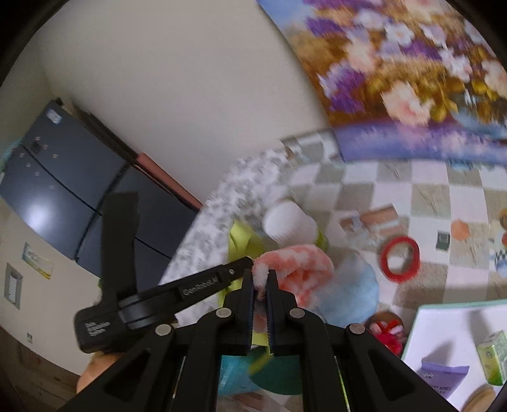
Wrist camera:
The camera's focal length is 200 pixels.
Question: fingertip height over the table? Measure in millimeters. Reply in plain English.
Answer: I'd estimate 154 millimeters.

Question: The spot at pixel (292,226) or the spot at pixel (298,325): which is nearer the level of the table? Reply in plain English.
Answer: The spot at pixel (292,226) is lower.

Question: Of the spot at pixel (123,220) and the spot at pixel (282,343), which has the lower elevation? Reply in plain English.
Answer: The spot at pixel (282,343) is lower.

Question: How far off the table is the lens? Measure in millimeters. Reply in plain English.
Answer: The camera is at 249 millimeters.

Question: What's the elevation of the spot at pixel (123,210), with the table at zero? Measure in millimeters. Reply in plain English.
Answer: It's 246 millimeters up.

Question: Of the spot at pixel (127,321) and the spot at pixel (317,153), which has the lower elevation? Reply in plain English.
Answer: It's the spot at pixel (317,153).

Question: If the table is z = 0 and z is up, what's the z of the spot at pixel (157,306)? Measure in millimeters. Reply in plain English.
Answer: It's 206 millimeters up.

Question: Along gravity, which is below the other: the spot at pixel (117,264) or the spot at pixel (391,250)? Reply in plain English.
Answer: The spot at pixel (391,250) is lower.

